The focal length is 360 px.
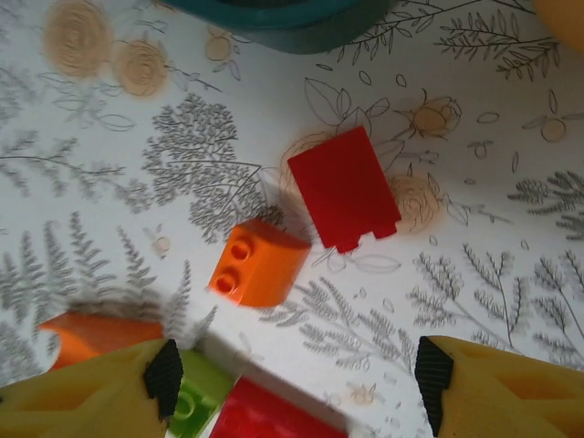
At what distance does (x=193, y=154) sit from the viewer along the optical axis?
17.9 cm

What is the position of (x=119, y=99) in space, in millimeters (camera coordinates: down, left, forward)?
(-62, 91, 183)

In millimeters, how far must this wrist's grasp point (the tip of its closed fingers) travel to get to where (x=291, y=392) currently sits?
106

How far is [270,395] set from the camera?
184 millimetres

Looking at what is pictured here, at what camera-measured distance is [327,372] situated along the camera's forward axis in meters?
0.179

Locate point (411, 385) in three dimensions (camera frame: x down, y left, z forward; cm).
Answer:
(8.0, -5.6, 17.0)

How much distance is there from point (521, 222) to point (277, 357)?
0.429ft

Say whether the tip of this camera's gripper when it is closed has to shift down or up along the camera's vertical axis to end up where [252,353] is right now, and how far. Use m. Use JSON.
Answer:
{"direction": "down", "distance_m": 0.035}

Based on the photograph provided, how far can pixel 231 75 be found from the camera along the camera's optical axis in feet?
0.556

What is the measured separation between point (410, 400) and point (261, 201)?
121 millimetres

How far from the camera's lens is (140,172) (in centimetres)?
18.6

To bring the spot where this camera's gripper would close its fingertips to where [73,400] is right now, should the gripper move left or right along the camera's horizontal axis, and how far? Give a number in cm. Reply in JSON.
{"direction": "left", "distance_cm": 4.4}

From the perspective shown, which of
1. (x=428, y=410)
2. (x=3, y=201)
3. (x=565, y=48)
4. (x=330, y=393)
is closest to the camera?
(x=428, y=410)

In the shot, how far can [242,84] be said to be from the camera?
169 millimetres

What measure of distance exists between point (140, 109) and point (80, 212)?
0.068m

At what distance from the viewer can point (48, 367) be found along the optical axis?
0.708ft

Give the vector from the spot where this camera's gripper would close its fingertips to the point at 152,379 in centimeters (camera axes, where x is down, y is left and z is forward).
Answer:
(-0.1, 3.2, -1.7)

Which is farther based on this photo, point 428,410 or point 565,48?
point 565,48

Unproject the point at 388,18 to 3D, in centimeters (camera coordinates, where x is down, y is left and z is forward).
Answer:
(-8.6, -4.0, 15.2)

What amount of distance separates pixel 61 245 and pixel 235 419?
13.7 centimetres

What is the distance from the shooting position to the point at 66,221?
20.0 cm

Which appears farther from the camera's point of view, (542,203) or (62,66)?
(62,66)

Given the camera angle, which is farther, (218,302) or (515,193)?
(218,302)

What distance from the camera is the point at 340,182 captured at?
13.4 cm

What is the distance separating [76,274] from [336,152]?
167 mm

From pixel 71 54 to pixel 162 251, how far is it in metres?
0.115

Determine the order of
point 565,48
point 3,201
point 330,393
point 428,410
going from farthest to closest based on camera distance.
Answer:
point 3,201 > point 330,393 > point 565,48 > point 428,410
